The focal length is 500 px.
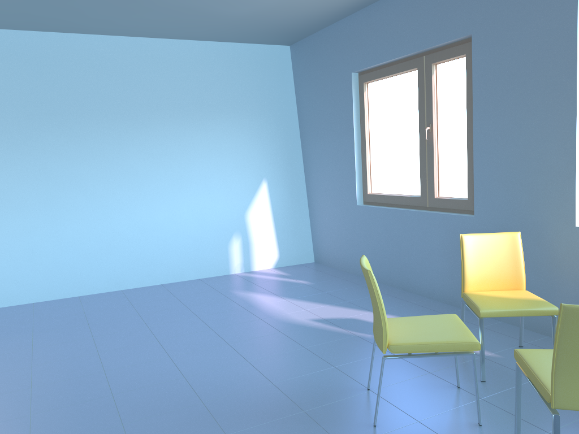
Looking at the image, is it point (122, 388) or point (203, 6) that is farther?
point (203, 6)

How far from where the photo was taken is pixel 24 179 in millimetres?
4537

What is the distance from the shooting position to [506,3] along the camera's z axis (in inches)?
125

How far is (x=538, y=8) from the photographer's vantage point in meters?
2.98

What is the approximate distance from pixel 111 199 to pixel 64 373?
2.20 metres

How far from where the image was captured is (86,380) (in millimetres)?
2868

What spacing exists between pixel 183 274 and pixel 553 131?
3.63 m

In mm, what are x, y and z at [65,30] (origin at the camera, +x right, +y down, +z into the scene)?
(-2087, -1740, 4669)

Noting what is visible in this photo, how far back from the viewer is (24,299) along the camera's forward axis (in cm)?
462

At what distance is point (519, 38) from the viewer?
311 cm

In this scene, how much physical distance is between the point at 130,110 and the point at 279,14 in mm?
1730

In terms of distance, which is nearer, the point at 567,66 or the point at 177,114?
the point at 567,66

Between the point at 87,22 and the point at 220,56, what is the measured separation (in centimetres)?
143

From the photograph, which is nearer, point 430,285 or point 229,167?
point 430,285

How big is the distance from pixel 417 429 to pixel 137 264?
11.6 ft

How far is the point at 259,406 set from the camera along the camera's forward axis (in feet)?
8.02

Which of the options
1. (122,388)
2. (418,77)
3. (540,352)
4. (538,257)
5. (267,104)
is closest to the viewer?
(540,352)

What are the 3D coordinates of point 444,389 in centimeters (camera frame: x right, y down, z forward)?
(78, 87, 252)

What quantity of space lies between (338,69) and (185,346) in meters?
3.07

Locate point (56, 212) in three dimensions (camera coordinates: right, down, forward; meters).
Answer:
(-2.17, -0.04, 4.66)

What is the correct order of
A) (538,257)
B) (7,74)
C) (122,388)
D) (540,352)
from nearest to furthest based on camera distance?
(540,352)
(122,388)
(538,257)
(7,74)

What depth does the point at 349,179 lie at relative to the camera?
4.98m

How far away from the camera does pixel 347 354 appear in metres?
3.03
